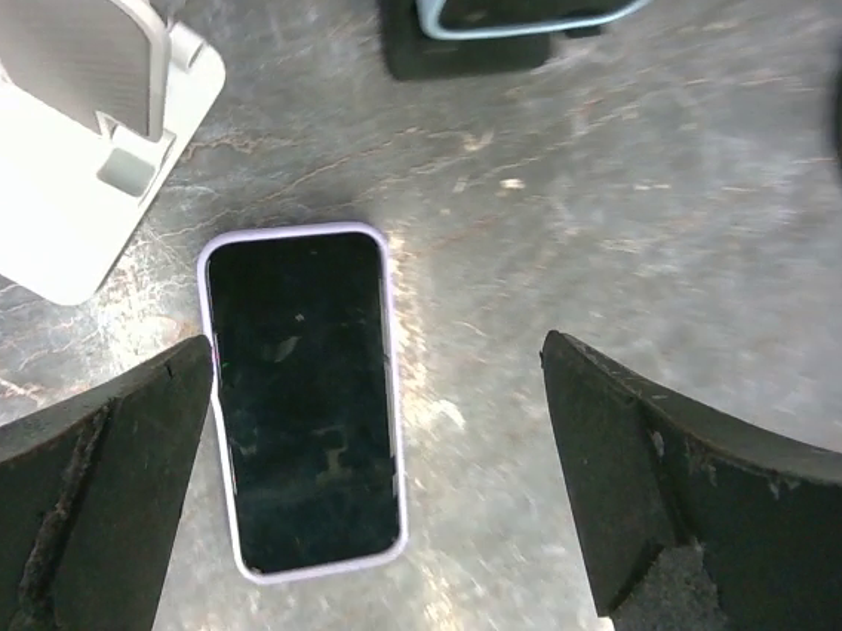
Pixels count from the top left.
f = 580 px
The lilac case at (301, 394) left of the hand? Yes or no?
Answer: Yes.
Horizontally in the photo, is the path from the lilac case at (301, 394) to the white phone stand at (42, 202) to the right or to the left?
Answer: Left.
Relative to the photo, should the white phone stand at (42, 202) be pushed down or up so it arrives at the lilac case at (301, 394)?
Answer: Down.
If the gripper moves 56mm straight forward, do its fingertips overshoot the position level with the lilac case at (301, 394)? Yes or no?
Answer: Yes.
